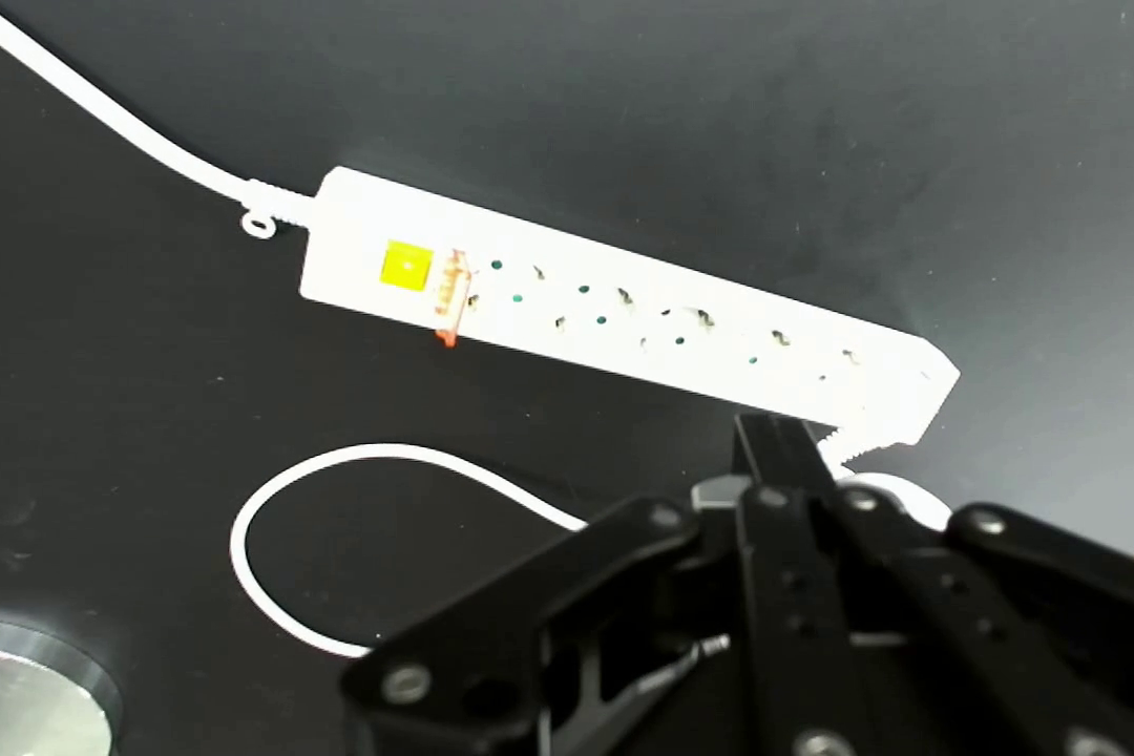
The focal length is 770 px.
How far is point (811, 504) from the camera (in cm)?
13.1
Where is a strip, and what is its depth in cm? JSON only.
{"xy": [648, 307], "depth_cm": 36.9}
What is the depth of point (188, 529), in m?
0.422
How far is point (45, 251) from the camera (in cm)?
33.8
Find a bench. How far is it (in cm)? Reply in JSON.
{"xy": [693, 126], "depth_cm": 35.7}
